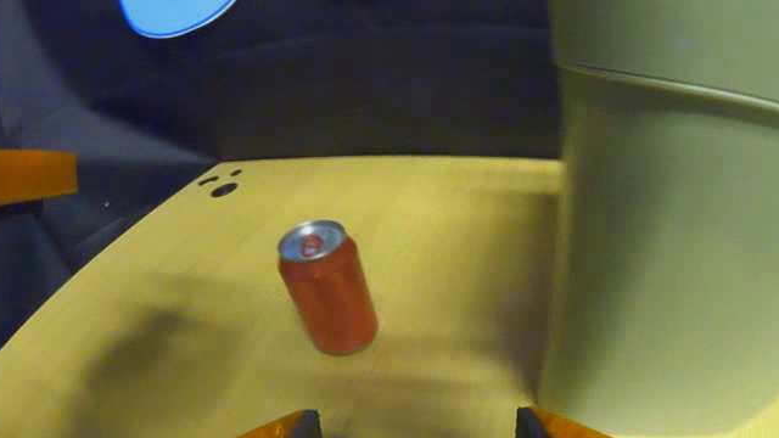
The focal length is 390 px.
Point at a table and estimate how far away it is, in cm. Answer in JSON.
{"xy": [144, 341], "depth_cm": 35.6}
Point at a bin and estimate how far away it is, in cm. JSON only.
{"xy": [716, 231], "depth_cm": 10.4}
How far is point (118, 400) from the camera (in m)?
0.286
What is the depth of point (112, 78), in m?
0.521
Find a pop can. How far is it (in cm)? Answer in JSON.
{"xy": [326, 290], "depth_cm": 28.0}
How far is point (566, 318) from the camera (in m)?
0.180
